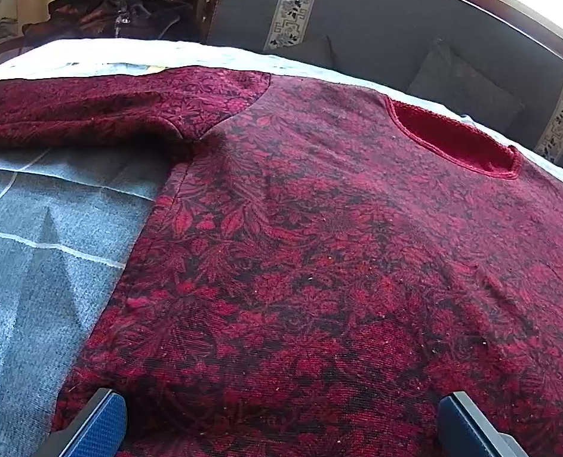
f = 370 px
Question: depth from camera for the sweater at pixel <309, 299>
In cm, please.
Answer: 13.7 cm

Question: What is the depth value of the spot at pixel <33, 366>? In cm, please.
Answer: 11.3 cm

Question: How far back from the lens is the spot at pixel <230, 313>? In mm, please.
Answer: 131 mm

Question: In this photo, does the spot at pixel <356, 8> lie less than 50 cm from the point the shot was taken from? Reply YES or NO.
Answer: NO

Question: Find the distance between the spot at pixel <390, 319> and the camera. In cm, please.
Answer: 12.6 cm

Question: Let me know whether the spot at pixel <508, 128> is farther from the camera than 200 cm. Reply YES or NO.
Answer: NO

